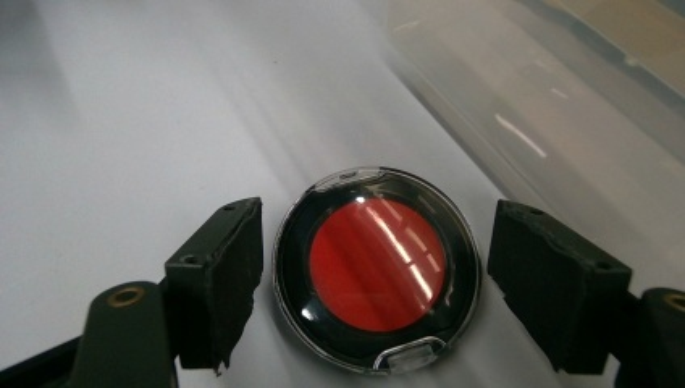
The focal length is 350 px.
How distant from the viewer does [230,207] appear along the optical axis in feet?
0.300

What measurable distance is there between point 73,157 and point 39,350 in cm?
6.5

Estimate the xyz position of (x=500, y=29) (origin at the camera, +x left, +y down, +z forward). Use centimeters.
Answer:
(-7.2, -7.5, 16.0)

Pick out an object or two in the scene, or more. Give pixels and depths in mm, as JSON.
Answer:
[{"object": "round compact", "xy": [375, 269], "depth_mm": 105}]

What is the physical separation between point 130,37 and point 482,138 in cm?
15.7

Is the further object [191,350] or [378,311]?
[378,311]

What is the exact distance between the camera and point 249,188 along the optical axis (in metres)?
0.124

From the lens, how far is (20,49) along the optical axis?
0.150m

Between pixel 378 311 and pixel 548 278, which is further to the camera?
pixel 378 311

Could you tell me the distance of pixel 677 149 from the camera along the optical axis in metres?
0.134

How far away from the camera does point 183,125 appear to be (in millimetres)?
135

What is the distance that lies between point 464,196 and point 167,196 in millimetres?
104

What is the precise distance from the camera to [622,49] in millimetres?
156

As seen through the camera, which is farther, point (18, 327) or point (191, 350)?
point (18, 327)

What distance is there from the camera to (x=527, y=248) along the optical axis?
7.8cm

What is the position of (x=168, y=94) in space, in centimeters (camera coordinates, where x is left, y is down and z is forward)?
(7.0, -4.0, 14.1)

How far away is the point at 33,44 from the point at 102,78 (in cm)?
3.9

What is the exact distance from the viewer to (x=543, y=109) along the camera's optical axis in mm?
141
